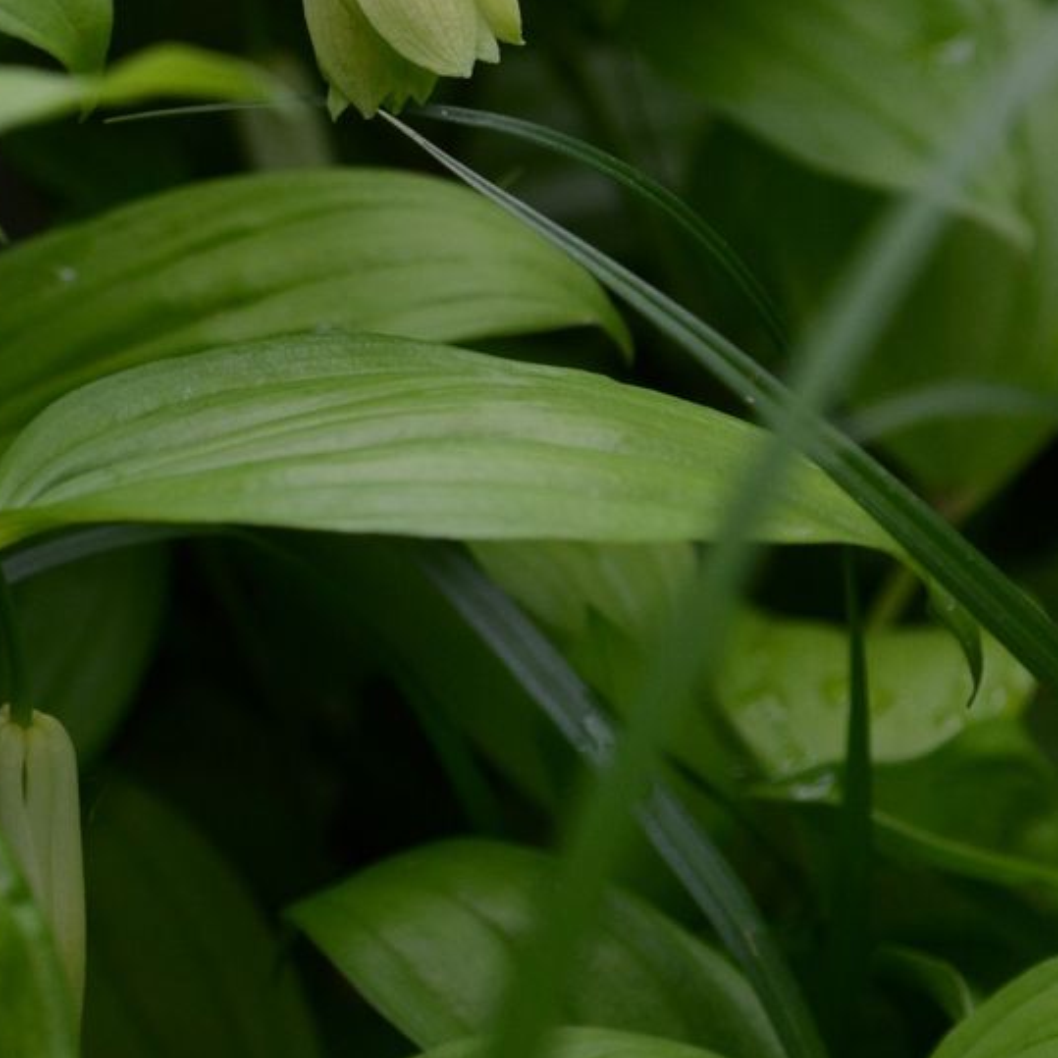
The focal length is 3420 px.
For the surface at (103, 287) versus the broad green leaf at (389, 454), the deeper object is the surface at (103, 287).
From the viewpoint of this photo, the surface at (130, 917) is 12.3 inches away.
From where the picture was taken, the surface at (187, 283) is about 11.0 inches away.
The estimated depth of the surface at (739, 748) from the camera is 12.2 inches.
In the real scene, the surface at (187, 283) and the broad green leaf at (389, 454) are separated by 2.4 inches, point to point.
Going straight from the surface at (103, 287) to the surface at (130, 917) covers 2.6 inches.
